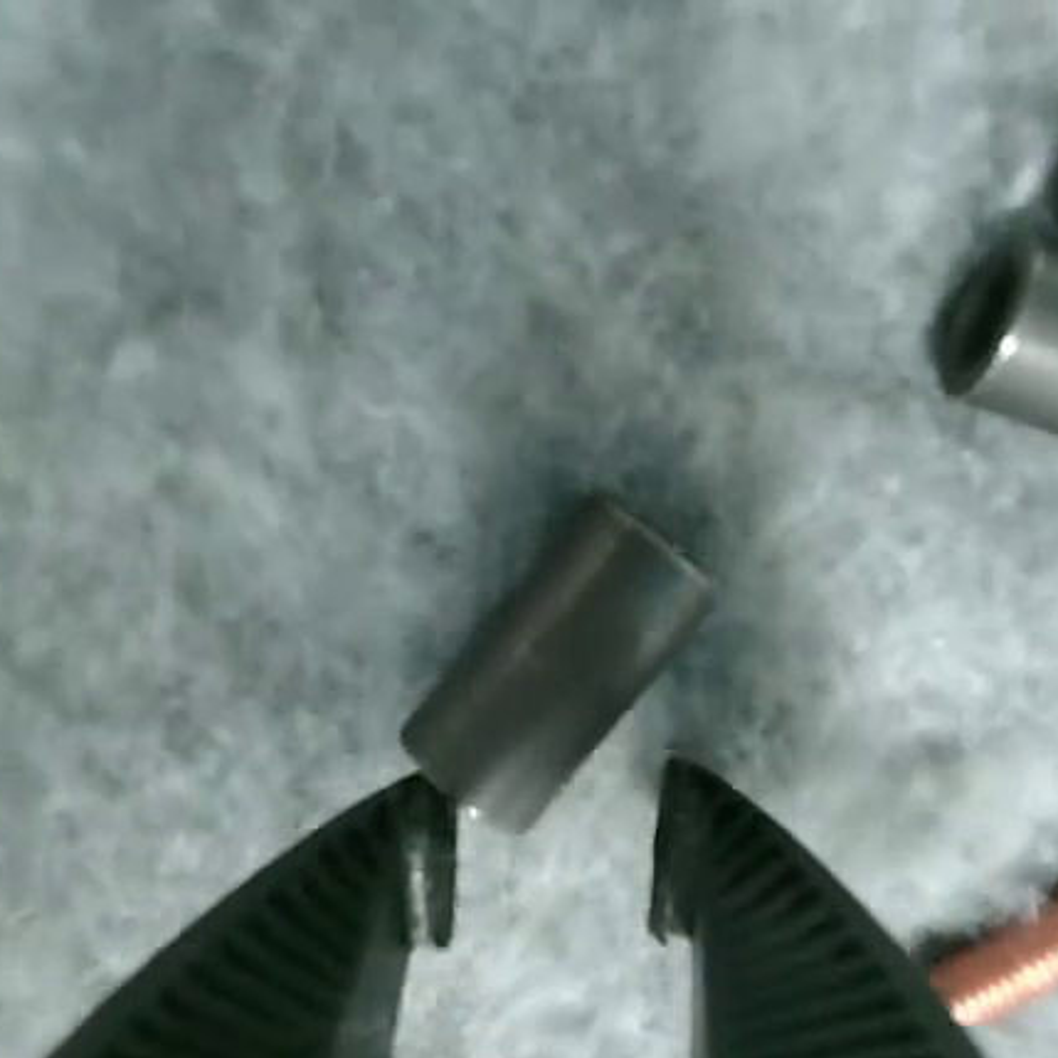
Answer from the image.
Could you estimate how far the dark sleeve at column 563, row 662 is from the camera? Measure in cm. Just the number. 11.5
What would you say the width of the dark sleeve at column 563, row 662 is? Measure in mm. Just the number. 17
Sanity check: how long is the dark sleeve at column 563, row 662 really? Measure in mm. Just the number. 35
